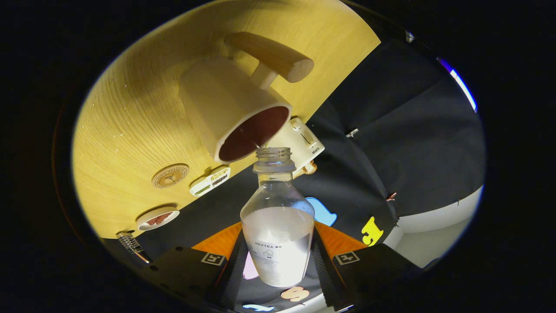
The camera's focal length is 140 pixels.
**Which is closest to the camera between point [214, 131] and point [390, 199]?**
point [214, 131]

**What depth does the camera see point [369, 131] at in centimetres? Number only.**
90.2

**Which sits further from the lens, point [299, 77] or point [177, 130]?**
point [177, 130]

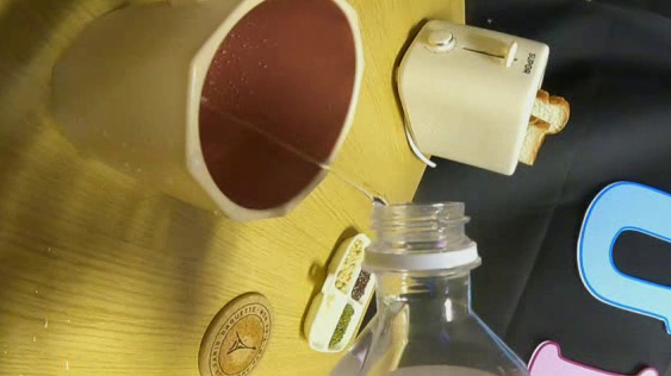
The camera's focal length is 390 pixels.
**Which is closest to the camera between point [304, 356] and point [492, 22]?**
point [304, 356]

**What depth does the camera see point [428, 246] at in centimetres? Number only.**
10.0

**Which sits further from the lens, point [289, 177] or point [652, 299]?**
point [652, 299]

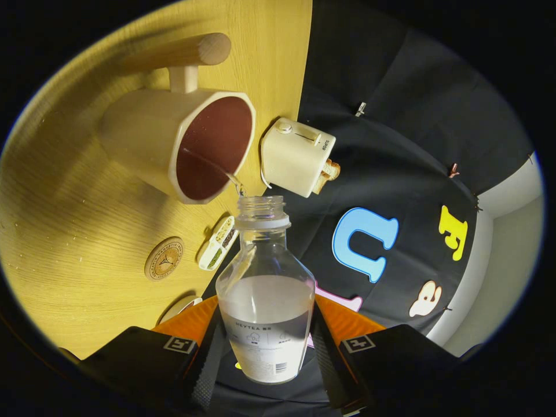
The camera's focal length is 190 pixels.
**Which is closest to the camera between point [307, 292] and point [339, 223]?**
point [307, 292]

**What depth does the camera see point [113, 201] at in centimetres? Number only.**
13.2

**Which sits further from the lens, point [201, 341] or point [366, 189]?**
point [366, 189]

